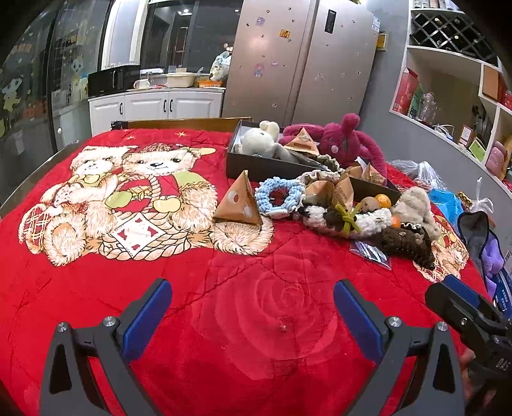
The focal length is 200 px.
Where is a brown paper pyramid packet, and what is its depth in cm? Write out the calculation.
Position in the image: (239, 207)
Endpoints: (216, 208), (254, 197)
Apparent span = sqrt((254 - 216)^2 + (208 - 197)^2) = 40 px
True span: about 4.0 cm
Distance from the camera = focal length * true span / apparent span = 200 * 4.0 / 40 = 20.0 cm
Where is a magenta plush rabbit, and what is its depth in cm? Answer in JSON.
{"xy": [340, 142], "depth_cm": 33.2}
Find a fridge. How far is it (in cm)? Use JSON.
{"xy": [303, 57], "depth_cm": 83.8}
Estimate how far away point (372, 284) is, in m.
0.171
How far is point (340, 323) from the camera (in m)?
0.136
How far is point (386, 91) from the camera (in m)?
0.819
